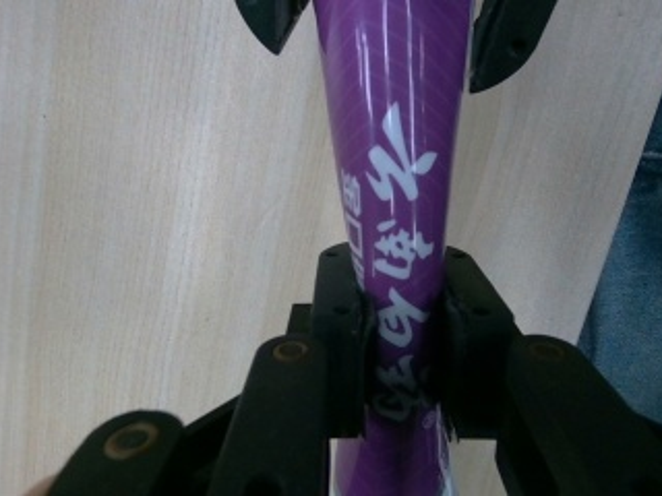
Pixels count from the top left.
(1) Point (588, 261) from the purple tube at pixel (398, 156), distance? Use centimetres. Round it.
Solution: 12 cm
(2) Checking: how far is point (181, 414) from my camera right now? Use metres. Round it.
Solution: 0.17 m
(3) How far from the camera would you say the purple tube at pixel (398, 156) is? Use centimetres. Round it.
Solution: 6 cm
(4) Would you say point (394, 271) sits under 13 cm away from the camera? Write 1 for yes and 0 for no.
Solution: 1
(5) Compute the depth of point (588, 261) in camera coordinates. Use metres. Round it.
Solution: 0.15 m
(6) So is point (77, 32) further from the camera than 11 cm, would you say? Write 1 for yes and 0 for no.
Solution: 1
